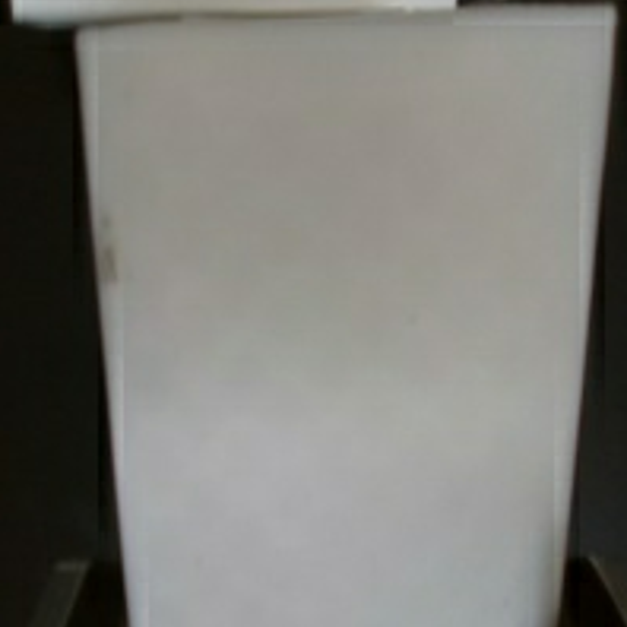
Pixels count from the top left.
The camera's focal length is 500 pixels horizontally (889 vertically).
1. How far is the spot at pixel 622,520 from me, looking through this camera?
26.7 cm from the camera.
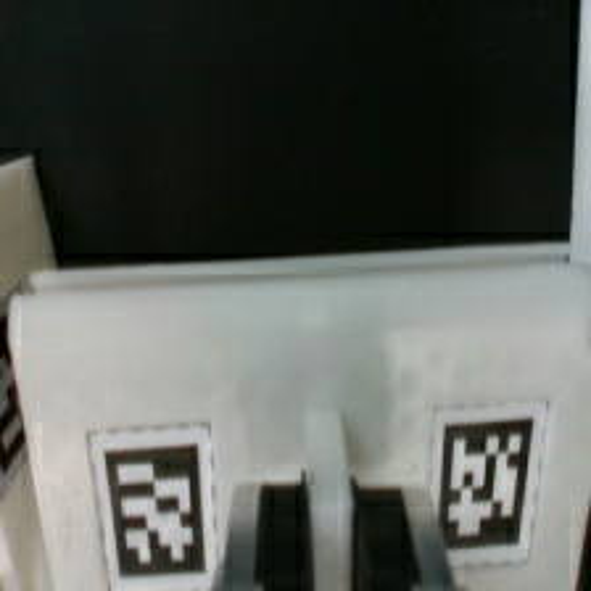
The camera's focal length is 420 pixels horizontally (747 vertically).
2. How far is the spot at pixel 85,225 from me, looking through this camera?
13.7 cm from the camera.
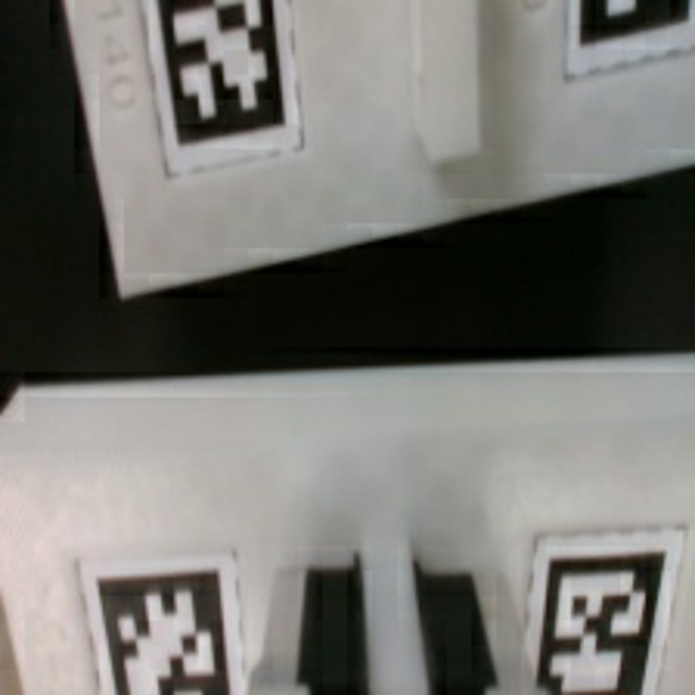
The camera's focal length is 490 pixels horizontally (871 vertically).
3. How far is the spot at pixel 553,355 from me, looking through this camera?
11.4 cm from the camera.
